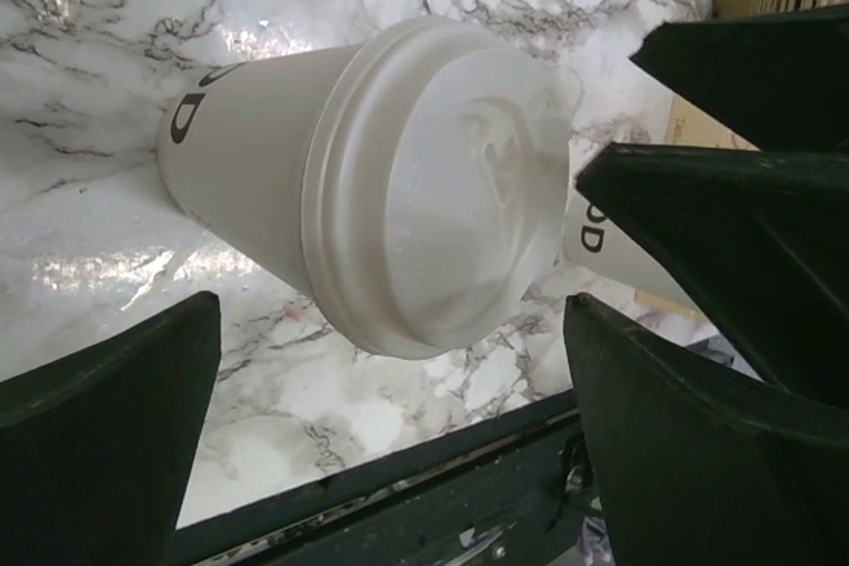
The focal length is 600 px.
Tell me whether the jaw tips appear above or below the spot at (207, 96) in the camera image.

In the camera image, the jaw tips are below the spot at (207, 96).

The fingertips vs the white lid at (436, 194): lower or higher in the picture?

In the picture, the fingertips appear lower than the white lid at (436, 194).

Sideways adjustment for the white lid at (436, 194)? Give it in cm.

Best guess: 1.1 cm to the right.

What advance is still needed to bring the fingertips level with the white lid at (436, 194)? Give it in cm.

That'd be 1.5 cm.

